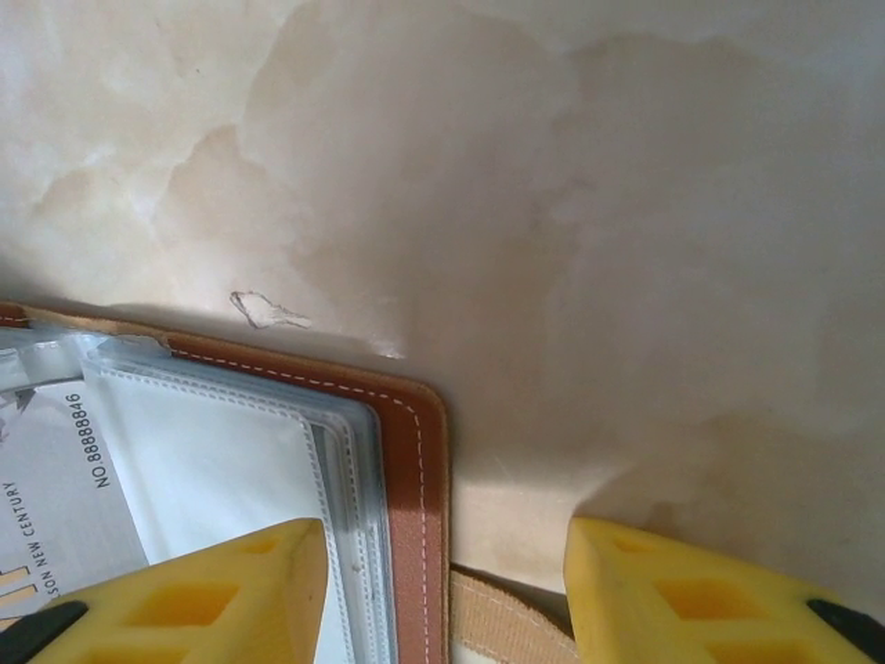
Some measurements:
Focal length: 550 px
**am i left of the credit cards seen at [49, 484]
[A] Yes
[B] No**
[B] No

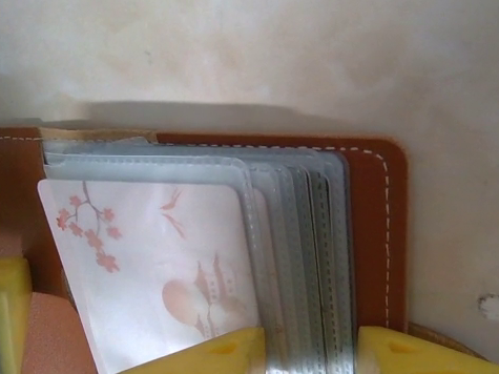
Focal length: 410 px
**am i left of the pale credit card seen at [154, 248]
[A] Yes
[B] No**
[B] No

